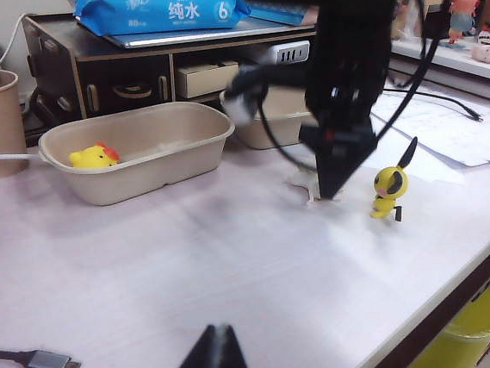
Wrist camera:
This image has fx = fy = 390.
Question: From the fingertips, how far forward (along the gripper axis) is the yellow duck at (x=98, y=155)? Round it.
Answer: Roughly 27 cm ahead of the tips.

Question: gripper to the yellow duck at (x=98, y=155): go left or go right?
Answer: Hmm, left.

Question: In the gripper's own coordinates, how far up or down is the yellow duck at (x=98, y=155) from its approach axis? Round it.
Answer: Shift 8 cm down.

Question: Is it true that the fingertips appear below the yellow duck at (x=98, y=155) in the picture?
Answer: Yes.

